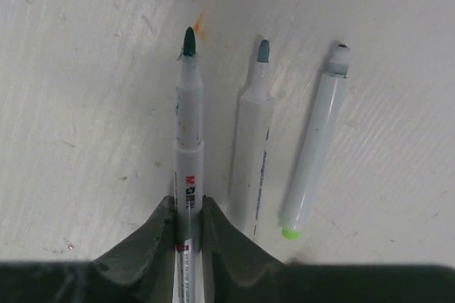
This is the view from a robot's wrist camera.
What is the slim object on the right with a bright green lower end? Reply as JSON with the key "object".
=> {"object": "marker pen"}
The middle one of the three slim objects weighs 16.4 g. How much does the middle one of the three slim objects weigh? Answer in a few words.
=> 16.4 g
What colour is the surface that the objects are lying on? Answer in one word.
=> White
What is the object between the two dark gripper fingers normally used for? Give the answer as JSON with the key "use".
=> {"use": "drawing or colouring"}
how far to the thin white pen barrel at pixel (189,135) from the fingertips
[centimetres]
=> roughly 4.1 centimetres
